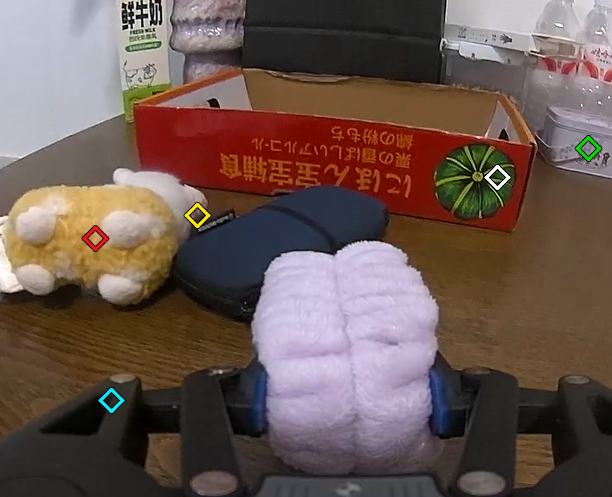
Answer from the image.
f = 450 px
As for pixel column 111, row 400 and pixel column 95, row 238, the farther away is pixel column 95, row 238.
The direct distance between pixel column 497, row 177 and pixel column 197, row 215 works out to 20.9 cm.
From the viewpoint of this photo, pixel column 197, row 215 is 29.6 cm away.
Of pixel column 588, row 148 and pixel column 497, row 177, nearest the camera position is pixel column 497, row 177.
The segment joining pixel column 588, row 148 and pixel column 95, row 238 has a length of 49.8 cm.
